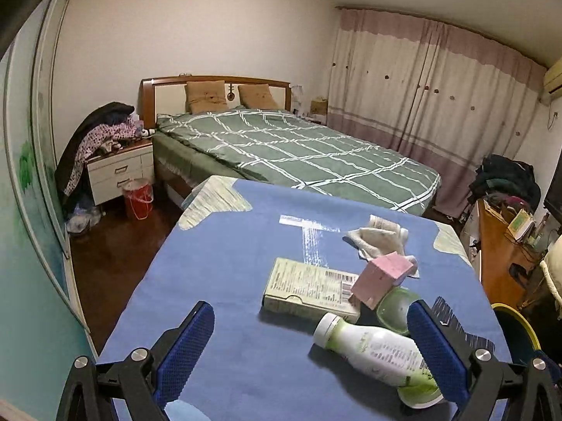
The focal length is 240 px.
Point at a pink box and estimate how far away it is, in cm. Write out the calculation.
Position in the image: (384, 278)
Edges: (366, 264), (393, 287)
Size in the image = √((393 − 366)² + (287 − 264)²) = 35 px
Real size ≈ 4.2 cm
Depth = focal length × real size / size in the image = 240 × 4.2 / 35 = 28.8 cm
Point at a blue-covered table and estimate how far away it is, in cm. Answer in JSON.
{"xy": [240, 278], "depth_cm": 32.0}
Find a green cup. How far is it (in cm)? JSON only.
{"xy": [395, 303], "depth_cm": 24.9}
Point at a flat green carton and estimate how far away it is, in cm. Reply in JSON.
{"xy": [310, 290], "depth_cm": 29.0}
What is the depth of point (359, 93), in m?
2.810
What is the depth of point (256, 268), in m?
0.342
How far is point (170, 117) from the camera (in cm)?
165.1
